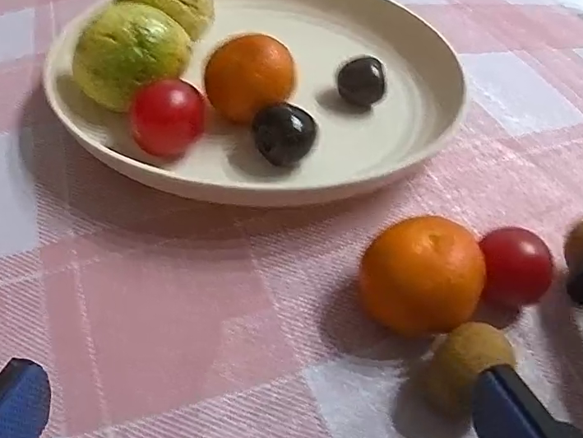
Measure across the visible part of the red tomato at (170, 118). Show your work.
Physical span: about 2.9 cm
Endpoints: (129, 118), (204, 118)
Span in pixels = 204 - 129 = 75 px
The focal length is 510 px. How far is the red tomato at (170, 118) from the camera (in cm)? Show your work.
Depth = focal length * physical span / span in pixels = 510 * 2.9 / 75 = 19.7 cm
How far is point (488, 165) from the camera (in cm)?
22.0
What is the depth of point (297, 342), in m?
0.156
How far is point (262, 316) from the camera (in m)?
0.162
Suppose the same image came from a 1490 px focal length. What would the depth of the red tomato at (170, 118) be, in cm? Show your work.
Depth = focal length * physical span / span in pixels = 1490 * 2.9 / 75 = 57.6 cm
